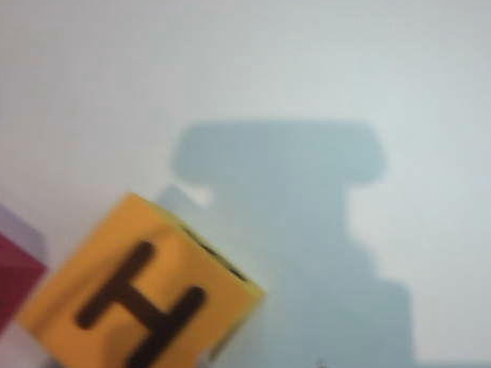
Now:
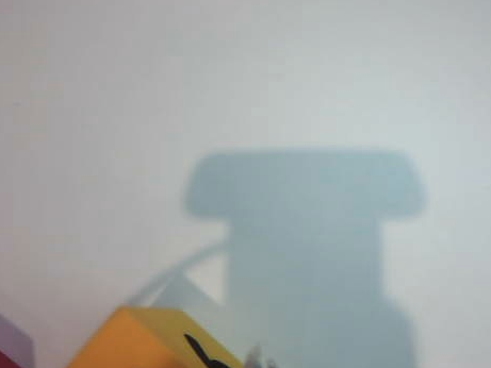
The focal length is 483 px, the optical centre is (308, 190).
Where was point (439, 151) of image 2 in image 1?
[397, 90]
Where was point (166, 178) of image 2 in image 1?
[161, 102]
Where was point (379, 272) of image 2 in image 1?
[341, 188]
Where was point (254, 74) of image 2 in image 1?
[239, 15]
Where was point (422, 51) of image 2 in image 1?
[388, 2]
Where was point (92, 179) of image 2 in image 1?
[94, 100]
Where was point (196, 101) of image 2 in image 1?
[188, 36]
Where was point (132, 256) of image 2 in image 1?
[131, 168]
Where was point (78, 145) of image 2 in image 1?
[81, 70]
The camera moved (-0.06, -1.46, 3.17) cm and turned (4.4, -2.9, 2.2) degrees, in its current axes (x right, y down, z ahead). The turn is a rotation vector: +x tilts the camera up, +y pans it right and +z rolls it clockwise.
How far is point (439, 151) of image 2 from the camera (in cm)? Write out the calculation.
In image 1: (397, 90)
Lens distortion: small
Corrected for the turn = (397, 90) rotated by (-4.4, 2.9, -2.2) degrees = (418, 124)
Shift in y = 124 - 151 = -27 px
Pixels from centre = 124 - 190 = -66 px
Depth = (focal length * move down - pixels from centre * move ahead) / shift = (483 * (-1.46) - (-66) * 3.17) / (-27) = (-705.18 - (-209.22)) / (-27) = -495.96 / (-27) = 18.4 cm
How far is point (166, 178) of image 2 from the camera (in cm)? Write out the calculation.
In image 1: (161, 102)
Lens distortion: small
Corrected for the turn = (161, 102) rotated by (-4.4, 2.9, -2.2) degrees = (186, 146)
Shift in y = 146 - 178 = -32 px
Pixels from centre = 146 - 190 = -44 px
Depth = (focal length * move down - pixels from centre * move ahead) / shift = (483 * (-1.46) - (-44) * 3.17) / (-32) = (-705.18 - (-139.48)) / (-32) = -565.7 / (-32) = 17.7 cm
